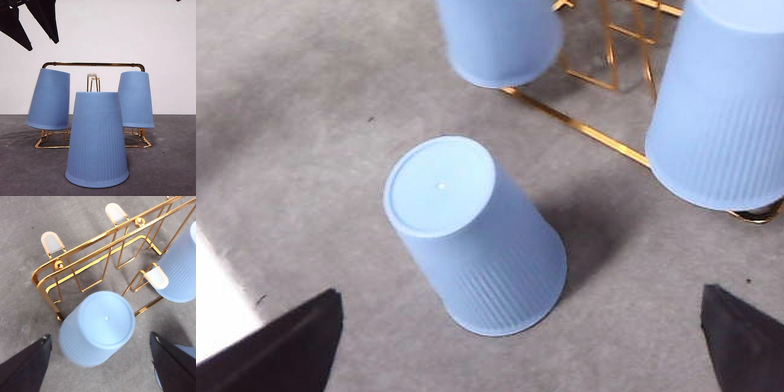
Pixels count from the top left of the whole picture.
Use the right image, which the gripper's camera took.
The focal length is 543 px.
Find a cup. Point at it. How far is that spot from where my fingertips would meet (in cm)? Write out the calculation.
Where the fingertips would meet: pixel (526, 305), depth ≈ 12.3 cm
Cup: pixel (474, 234), depth ≈ 24.6 cm
Ahead = object depth − fingertip depth = 24.6 − 12.3 = 12.3 cm
Right of the fingertips ≈ -2.3 cm
Down from the fingertips ≈ -0.2 cm
Distance = √(ahead² + right² + down²) = √(12.3² + (-2.3)² + (-0.2)²) = 12.5 cm
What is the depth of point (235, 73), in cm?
51.8
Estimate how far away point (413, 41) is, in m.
0.48
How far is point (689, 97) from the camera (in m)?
0.24
